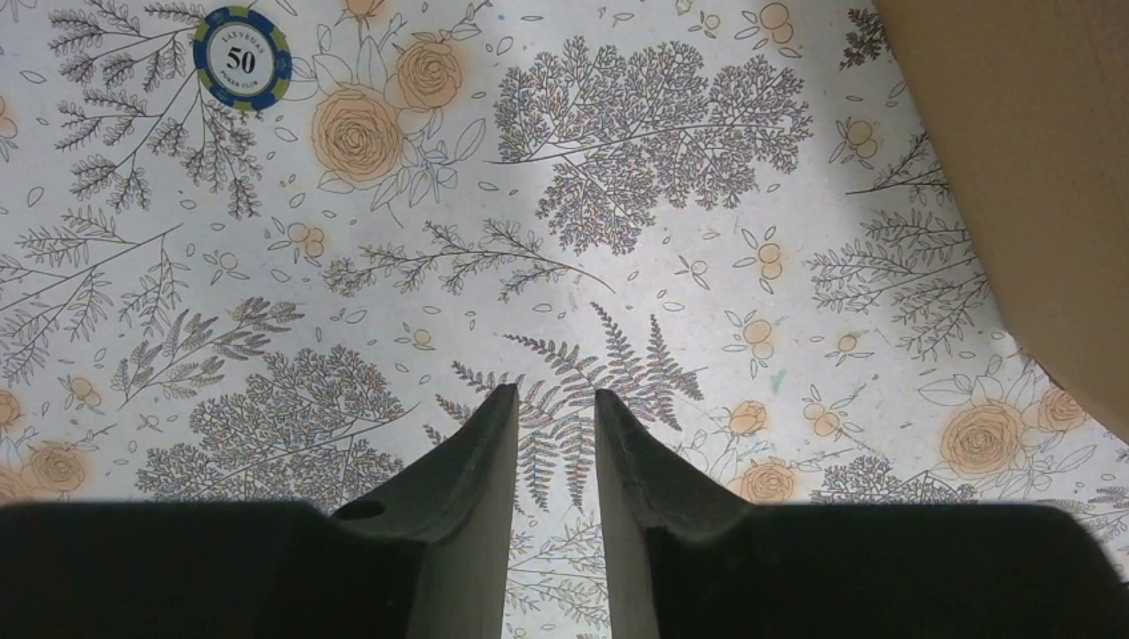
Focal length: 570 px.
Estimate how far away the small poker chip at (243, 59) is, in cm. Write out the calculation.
Real span ≈ 4.1 cm
Opposite edges: (193, 59), (290, 59)
Apparent span = 290 - 193 = 97 px
Depth = focal length · real span / apparent span = 570 · 4.1 / 97 = 24.1 cm
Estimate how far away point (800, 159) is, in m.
0.243
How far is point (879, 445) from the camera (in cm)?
28.2
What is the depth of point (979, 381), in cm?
27.1
